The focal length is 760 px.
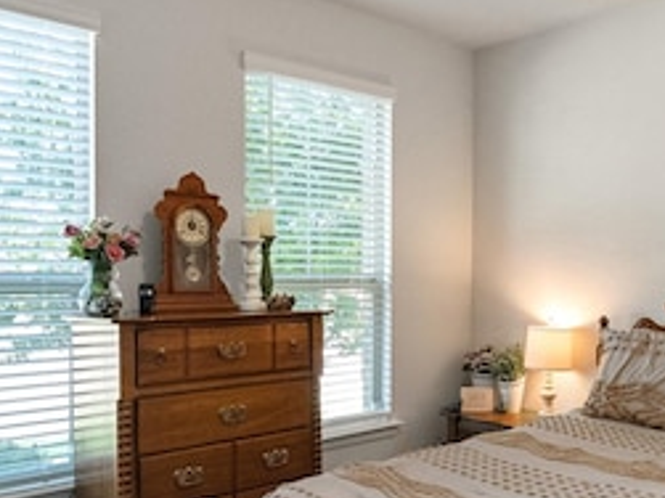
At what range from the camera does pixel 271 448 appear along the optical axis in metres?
3.06

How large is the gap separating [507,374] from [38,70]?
2480 millimetres

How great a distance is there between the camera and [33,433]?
2993 millimetres

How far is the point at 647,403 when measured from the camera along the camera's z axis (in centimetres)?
284

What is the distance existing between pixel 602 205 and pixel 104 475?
8.48 ft

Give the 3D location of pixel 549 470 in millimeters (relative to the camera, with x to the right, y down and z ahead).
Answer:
(685, 696, 2274)

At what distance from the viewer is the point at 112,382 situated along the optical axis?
2.77 m

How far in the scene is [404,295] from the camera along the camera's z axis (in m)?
4.09

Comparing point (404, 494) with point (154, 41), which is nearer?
point (404, 494)

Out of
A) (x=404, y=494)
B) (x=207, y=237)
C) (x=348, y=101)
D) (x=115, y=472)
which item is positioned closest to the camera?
(x=404, y=494)

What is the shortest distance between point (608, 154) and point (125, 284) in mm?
2356

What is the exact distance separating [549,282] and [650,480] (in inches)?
77.5

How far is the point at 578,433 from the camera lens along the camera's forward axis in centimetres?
277

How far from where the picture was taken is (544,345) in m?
3.67

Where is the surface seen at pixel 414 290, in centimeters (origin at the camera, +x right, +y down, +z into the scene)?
(47, 23, 414)

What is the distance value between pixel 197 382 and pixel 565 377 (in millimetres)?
1985

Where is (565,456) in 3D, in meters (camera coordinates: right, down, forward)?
(0.79, 0.70, 2.43)

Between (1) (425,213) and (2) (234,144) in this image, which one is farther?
(1) (425,213)

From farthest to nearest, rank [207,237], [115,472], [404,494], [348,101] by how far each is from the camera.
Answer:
[348,101] > [207,237] > [115,472] > [404,494]

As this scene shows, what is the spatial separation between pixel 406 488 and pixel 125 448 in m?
1.06

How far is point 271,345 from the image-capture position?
3.11 m

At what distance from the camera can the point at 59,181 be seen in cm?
308

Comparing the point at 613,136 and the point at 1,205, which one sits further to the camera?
the point at 613,136
